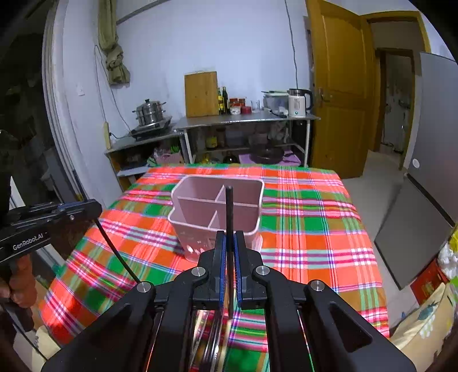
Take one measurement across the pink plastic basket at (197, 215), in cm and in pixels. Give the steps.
Physical span: about 15.3 cm
Edge pixels: (167, 217), (259, 220)
Apparent span = sqrt((259 - 167)^2 + (220 - 217)^2) = 92 px
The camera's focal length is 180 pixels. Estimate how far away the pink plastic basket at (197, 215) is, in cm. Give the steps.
Distance = focal length * physical span / apparent span = 180 * 15.3 / 92 = 29.9 cm
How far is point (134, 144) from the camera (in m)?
1.248
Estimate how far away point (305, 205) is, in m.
0.415
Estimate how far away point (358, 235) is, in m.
0.305
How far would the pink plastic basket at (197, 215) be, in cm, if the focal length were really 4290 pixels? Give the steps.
Distance = focal length * physical span / apparent span = 4290 * 15.3 / 92 = 713.4 cm
